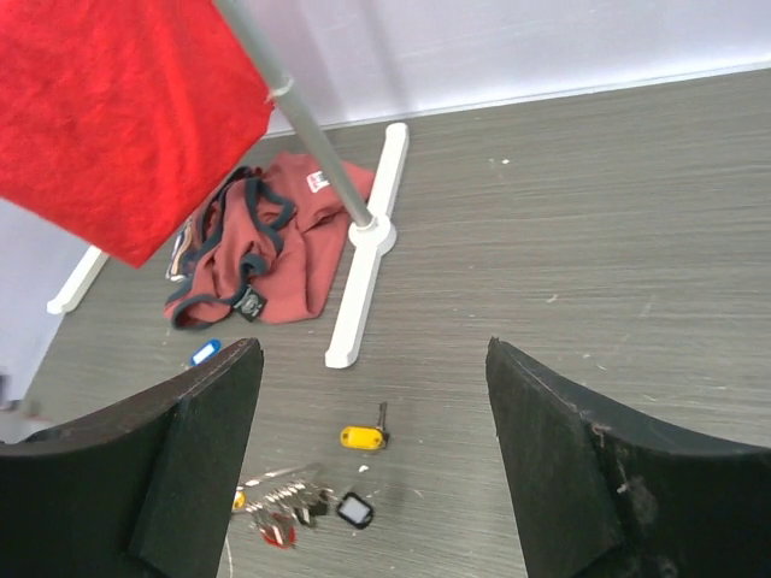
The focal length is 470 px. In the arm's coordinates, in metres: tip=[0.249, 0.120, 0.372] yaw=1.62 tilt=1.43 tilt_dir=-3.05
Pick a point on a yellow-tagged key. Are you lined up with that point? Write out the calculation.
Yellow-tagged key: pixel (365, 438)
Going straight down, the gripper lands at: (509, 503)
Gap right in the image ≈ -0.139 m
Gap up in the image ≈ 0.071 m
Image right, in the arm's axes = (cos(yaw), sin(yaw)) = (cos(1.62), sin(1.62)) = (-0.049, 0.999)
Image up, in the arm's axes = (-sin(yaw), cos(yaw)) = (-0.999, -0.049)
Move = gap right * image right + gap up * image up = -0.139 * (-0.049, 0.999) + 0.071 * (-0.999, -0.049) = (-0.064, -0.142) m
New position = tip + move = (0.249, 0.120) + (-0.064, -0.142) = (0.185, -0.022) m
Length of the move = sqrt((-0.064)^2 + (-0.142)^2) = 0.156 m
Lined up (within 0.02 m)? 0.156 >= 0.02, so no
